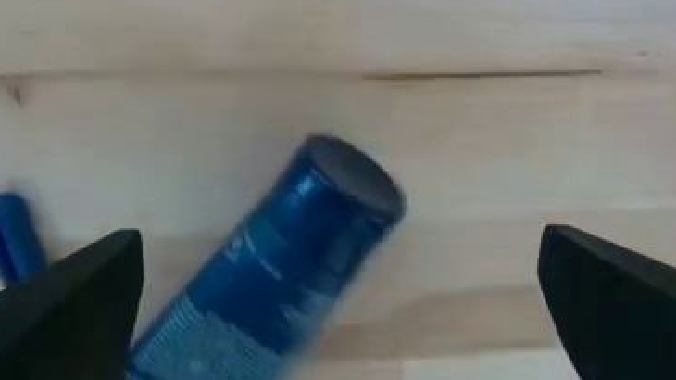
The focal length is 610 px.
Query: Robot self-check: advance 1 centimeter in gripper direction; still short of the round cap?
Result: Yes.
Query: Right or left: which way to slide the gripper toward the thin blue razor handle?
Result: Left.
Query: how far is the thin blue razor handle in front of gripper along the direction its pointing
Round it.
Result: 4 centimeters.
